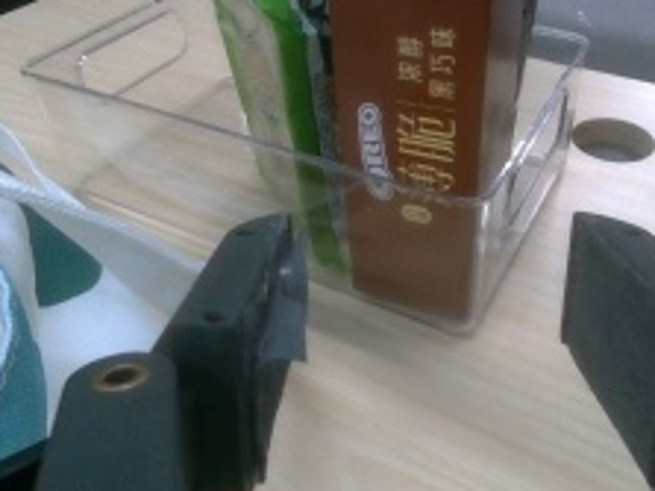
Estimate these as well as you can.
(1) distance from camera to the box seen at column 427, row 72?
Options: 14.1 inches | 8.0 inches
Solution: 8.0 inches
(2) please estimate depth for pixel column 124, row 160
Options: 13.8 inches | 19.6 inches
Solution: 13.8 inches
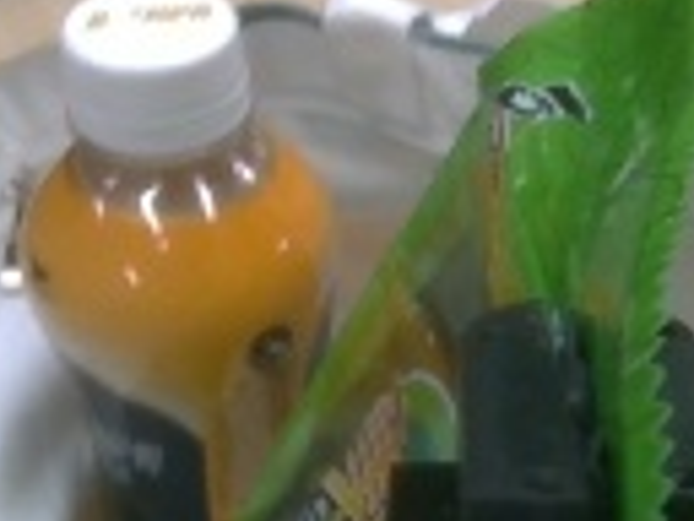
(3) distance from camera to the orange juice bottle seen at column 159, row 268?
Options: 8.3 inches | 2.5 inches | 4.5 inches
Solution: 8.3 inches
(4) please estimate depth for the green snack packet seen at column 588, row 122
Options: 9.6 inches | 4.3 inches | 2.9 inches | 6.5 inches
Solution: 4.3 inches
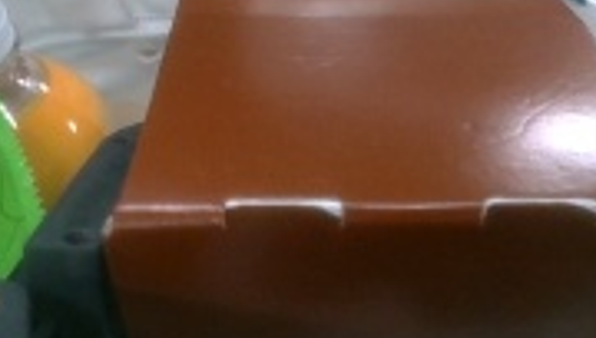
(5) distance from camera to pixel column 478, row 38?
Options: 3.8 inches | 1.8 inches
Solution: 3.8 inches
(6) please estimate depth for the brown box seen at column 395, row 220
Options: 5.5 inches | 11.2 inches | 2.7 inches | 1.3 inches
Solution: 2.7 inches
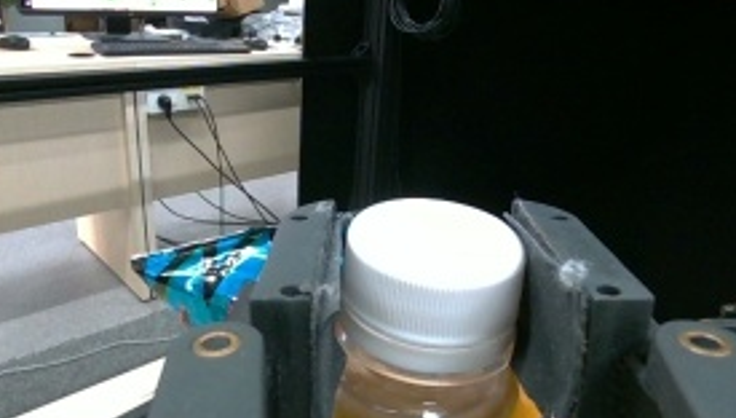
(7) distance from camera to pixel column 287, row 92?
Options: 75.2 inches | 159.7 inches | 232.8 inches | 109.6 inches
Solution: 75.2 inches
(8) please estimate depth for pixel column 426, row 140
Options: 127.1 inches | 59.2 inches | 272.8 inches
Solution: 59.2 inches
